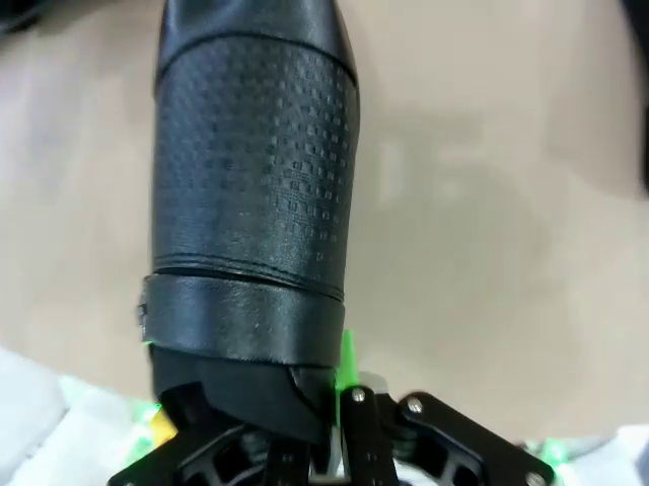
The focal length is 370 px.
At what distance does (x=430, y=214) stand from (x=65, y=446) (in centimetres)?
56.7

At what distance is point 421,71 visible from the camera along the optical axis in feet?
0.720

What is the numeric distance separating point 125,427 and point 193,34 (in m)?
0.586

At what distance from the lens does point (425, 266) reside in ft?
0.832

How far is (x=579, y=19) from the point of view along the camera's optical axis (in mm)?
187

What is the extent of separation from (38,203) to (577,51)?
1.610 ft

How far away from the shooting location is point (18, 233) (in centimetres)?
30.0

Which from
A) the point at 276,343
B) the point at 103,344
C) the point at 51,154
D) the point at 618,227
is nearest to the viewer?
the point at 276,343

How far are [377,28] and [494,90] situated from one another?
8.9 cm

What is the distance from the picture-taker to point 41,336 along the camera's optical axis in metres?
0.333

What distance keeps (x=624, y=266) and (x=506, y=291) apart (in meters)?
0.113

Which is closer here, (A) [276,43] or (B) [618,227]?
(A) [276,43]

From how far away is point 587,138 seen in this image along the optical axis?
0.694 feet

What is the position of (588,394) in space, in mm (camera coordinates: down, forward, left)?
(136, 263, -248)

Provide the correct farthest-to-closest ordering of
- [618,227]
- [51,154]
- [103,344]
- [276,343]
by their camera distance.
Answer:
[103,344] > [51,154] > [618,227] > [276,343]

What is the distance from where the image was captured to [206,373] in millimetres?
91

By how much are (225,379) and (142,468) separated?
1.35 inches

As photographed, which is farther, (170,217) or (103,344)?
(103,344)

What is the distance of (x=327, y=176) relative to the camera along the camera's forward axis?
10.7cm

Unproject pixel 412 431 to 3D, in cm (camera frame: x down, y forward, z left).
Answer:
(5.0, 9.0, -2.4)

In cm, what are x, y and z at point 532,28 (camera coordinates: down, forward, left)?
(-15.7, 19.8, -14.8)

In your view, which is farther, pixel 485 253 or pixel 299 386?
pixel 485 253

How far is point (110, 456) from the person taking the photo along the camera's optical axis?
16.65 inches
